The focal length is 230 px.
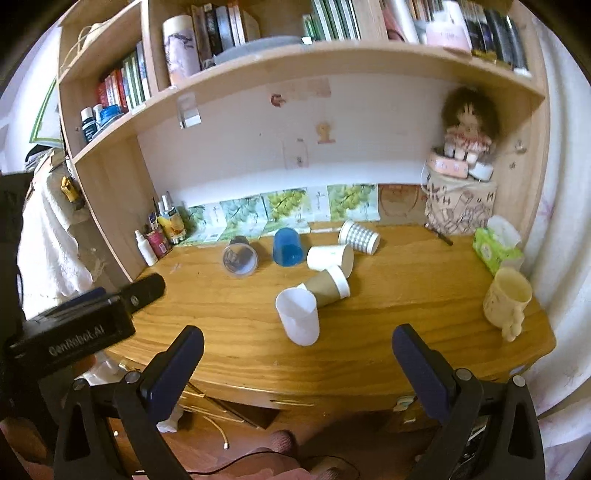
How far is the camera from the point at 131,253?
62.6 centimetres

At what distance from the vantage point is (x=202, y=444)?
0.784 metres

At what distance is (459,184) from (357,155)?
30.4cm

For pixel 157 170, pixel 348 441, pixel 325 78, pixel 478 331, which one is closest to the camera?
pixel 478 331

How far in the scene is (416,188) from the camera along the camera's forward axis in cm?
63.0

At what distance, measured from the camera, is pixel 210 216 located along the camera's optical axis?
2.591 feet

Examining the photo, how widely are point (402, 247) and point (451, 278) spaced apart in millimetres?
161

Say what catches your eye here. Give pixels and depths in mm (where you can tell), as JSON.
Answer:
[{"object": "green tissue pack", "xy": [495, 251]}, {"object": "patterned box", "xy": [458, 207], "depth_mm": 495}, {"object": "yellow mug", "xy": [507, 303]}]

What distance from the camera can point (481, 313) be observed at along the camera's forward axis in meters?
0.343

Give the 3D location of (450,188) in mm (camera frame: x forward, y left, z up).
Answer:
(474, -392, 187)

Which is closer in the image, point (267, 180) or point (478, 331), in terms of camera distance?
point (478, 331)

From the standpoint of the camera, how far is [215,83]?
1.039 feet

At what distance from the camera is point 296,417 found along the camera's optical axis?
0.884 meters

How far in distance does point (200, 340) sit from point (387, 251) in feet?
1.722

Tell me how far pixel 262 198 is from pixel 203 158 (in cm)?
24.8

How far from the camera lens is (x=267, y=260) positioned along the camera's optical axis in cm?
59.8

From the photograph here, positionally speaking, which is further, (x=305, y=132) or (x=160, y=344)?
(x=305, y=132)

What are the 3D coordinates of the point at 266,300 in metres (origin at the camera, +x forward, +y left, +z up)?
(0.483, 0.069, -0.086)
